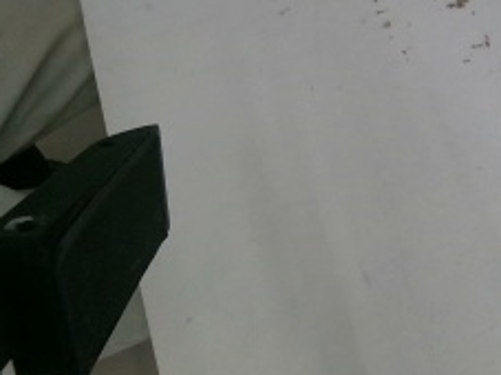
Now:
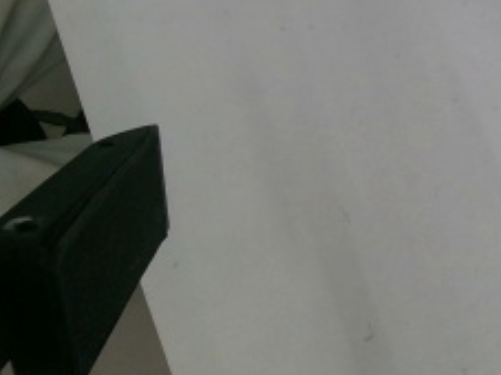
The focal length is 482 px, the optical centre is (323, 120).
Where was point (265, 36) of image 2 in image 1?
[295, 94]
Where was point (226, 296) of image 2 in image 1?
[239, 357]
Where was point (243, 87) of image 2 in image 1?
[271, 142]
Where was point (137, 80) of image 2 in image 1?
[168, 129]
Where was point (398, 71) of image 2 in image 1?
[423, 136]
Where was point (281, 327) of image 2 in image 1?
out of view
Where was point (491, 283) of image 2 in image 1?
out of view
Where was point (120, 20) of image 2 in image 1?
[156, 71]
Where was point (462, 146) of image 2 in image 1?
[486, 214]
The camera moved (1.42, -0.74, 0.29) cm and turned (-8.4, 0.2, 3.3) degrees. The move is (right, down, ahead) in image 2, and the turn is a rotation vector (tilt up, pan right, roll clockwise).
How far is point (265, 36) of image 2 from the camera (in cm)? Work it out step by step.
In image 1: (295, 94)
Lens distortion: small
Corrected for the turn = (295, 94) rotated by (8.4, -0.2, -3.3) degrees = (289, 24)
Shift in x = 289 - 265 = 24 px
Pixels from centre = 289 - 323 = -34 px
Depth = (focal length * move right - pixels from centre * move ahead) / shift = (482 * 1.42 - (-34) * 0.29) / 24 = (684.44 - (-9.86)) / 24 = 694.3 / 24 = 28.9 cm
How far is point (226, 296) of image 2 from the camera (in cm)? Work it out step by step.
In image 1: (239, 357)
Lens distortion: small
Corrected for the turn = (239, 357) rotated by (8.4, -0.2, -3.3) degrees = (253, 279)
Shift in x = 253 - 226 = 27 px
Pixels from centre = 253 - 323 = -70 px
Depth = (focal length * move right - pixels from centre * move ahead) / shift = (482 * 1.42 - (-70) * 0.29) / 27 = (684.44 - (-20.3)) / 27 = 704.74 / 27 = 26.1 cm
